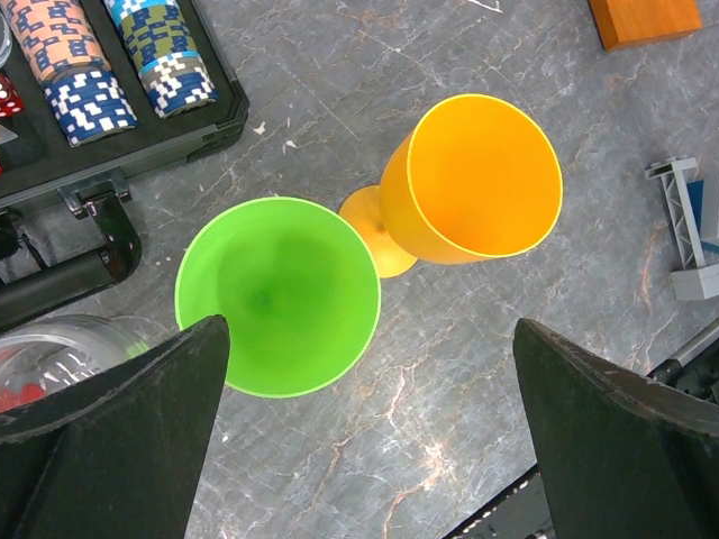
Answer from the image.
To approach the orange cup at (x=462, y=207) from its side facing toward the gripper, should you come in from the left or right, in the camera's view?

left

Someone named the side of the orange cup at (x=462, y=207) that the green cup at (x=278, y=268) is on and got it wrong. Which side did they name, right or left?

right

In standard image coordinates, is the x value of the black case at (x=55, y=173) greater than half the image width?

no

